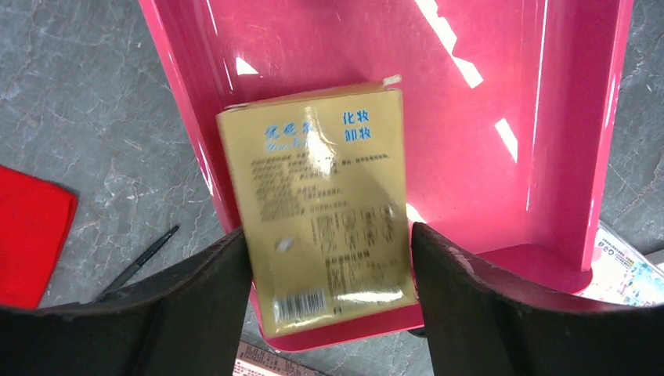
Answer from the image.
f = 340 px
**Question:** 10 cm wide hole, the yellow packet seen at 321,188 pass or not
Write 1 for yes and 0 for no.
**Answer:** 1

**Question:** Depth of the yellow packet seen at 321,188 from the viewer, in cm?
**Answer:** 12.7

